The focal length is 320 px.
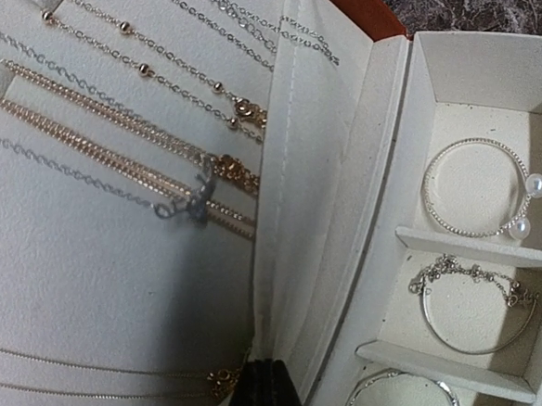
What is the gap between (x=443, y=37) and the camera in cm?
11.5

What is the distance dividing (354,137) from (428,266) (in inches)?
3.05

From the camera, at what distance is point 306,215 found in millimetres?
115

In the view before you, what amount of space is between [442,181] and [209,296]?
0.131 metres

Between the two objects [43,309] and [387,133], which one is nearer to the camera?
[43,309]

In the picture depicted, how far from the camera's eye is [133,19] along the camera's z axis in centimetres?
7.5

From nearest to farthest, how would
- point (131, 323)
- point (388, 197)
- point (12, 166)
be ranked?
point (12, 166) < point (131, 323) < point (388, 197)

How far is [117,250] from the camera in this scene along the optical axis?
80mm

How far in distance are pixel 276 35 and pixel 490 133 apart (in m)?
0.127

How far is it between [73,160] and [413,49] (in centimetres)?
14.0

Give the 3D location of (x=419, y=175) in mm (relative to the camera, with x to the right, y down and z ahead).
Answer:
(76, -14, 152)

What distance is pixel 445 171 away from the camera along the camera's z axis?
15.4 centimetres

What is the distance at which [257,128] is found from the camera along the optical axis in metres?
0.103

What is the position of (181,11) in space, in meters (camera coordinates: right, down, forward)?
(-0.027, -0.059, 0.084)

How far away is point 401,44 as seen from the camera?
0.128 m

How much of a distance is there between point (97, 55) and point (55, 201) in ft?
0.134

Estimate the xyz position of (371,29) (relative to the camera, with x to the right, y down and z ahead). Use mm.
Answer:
(49, -83, 132)

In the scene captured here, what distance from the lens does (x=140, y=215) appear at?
0.084 metres

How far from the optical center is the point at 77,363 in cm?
7.3

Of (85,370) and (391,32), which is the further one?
(391,32)

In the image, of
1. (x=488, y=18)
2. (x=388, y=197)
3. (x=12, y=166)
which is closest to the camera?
(x=12, y=166)

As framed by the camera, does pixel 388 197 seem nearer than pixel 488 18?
Yes

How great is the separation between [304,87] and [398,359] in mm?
117
